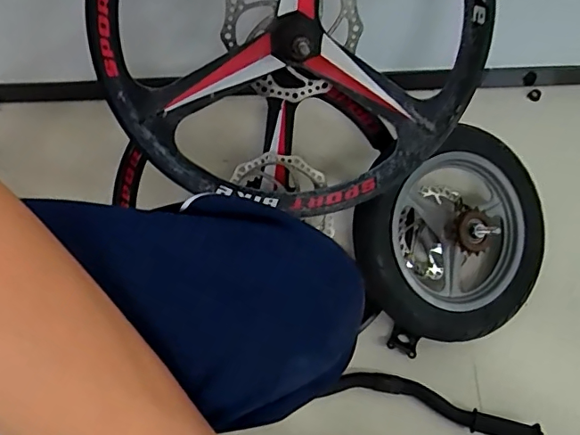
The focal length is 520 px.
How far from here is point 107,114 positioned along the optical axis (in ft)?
2.926

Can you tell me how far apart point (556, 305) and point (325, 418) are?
1.201 feet

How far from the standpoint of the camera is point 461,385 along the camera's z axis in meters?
0.720

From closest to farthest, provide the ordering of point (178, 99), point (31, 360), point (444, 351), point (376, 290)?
point (31, 360) → point (178, 99) → point (376, 290) → point (444, 351)

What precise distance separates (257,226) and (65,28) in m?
0.575

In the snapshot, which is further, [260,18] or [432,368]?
[432,368]

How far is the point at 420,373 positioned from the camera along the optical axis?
72.6 centimetres

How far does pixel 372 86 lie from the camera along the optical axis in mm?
583

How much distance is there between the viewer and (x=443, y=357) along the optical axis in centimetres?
73.8

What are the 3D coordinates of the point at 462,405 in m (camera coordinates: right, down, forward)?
(0.236, 0.256, 0.711)

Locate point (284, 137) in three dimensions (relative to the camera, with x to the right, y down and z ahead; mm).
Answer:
(-8, -115, 749)

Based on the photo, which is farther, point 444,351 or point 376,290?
point 444,351

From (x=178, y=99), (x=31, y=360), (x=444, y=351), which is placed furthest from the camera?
(x=444, y=351)

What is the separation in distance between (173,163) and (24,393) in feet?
1.380

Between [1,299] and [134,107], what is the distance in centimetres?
40.5

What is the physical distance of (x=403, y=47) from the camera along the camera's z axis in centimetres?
90.1

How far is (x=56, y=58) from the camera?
2.517 ft

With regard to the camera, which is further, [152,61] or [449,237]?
[152,61]

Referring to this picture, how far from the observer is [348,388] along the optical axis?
724mm

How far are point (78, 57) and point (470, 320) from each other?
25.87 inches

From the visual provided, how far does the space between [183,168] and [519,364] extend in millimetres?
529

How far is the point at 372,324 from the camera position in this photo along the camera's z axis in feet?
2.474

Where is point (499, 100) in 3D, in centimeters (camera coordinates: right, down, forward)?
(37.0, -20.7, 92.2)
